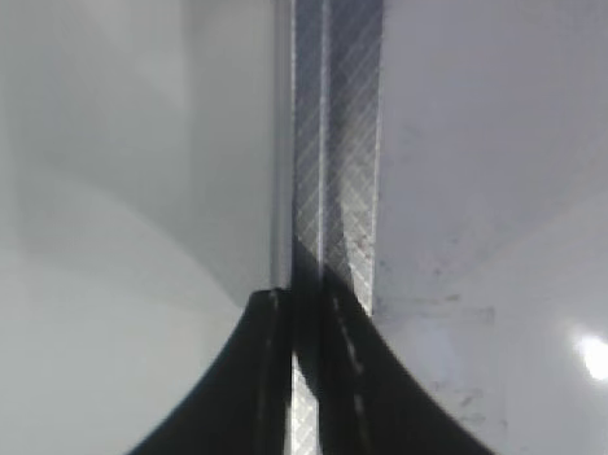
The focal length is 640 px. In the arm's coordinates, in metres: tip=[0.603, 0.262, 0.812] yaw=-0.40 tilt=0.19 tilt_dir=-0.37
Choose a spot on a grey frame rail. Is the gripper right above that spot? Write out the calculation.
Grey frame rail: pixel (337, 87)
Where the gripper would land: (289, 294)
Offset right in the image: about 0.010 m
Offset up in the image: about 0.044 m
Image right, in the arm's axes = (cos(yaw), sin(yaw)) = (cos(-0.40), sin(-0.40)) = (0.921, -0.389)
Image up, in the arm's axes = (-sin(yaw), cos(yaw)) = (0.389, 0.921)
Move = offset right * image right + offset up * image up = 0.010 * (0.921, -0.389) + 0.044 * (0.389, 0.921) = (0.026, 0.037) m
Target = tip + move = (0.603, 0.262) + (0.026, 0.037) = (0.629, 0.299) m
Distance to move = sqrt(0.026^2 + 0.037^2) = 0.045 m
Lined up (within 0.02 m)? 0.045 >= 0.02, so no
